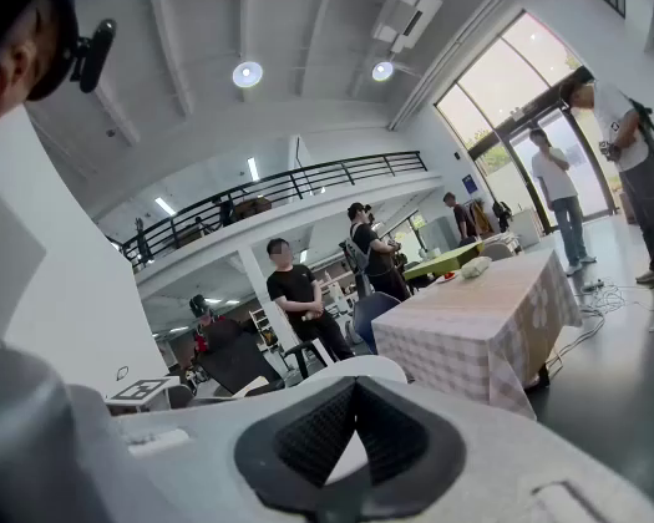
farther one between the table at pixel (x=493, y=305) and the spot at (x=317, y=223) = the spot at (x=317, y=223)
which nearer the spot at (x=268, y=232) vs the spot at (x=399, y=117) = the spot at (x=268, y=232)
measured distance the table at pixel (x=493, y=305) to the spot at (x=317, y=223) = 12.0 feet
distance from camera to the spot at (x=324, y=113) = 14.2 feet
the spot at (x=340, y=112) distance to camera = 14.6 feet
farthest of the spot at (x=356, y=145) and the spot at (x=406, y=226) = the spot at (x=406, y=226)
distance from the spot at (x=406, y=226) to the spot at (x=399, y=117) = 10.7 feet
